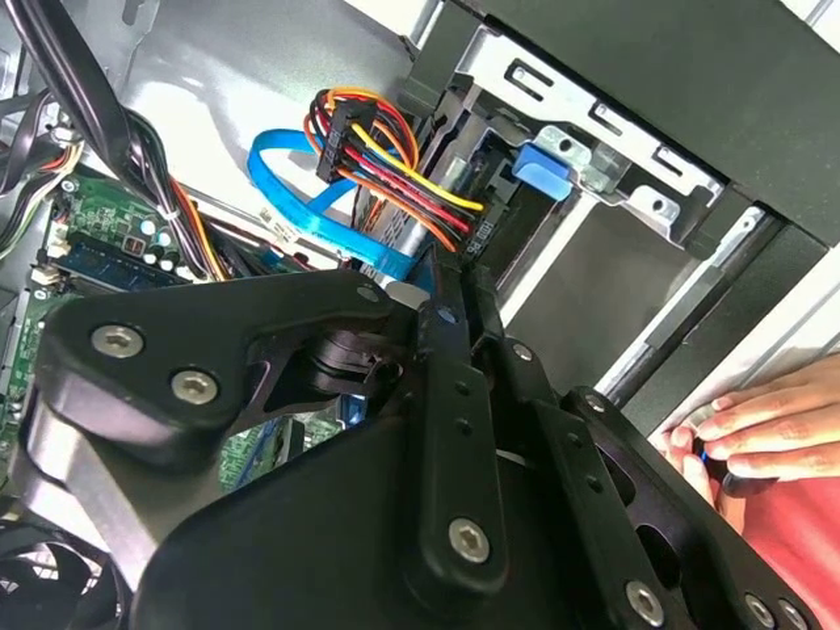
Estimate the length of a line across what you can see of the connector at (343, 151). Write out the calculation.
Actual size ≈ 2.4 cm
Opposite edges: (335, 180), (358, 101)
Size in pixels = √((358 − 335)² + (180 − 101)²) = 82 px
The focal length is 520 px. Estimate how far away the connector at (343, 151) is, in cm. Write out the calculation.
Distance from the camera = focal length × actual size / size in pixels = 520 × 2.4 / 82 = 15.2 cm
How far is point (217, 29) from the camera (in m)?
0.260
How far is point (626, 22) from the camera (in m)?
0.116
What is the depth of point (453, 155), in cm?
16.3
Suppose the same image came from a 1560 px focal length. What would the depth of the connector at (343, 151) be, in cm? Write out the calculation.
Distance from the camera = focal length × actual size / size in pixels = 1560 × 2.4 / 82 = 45.7 cm
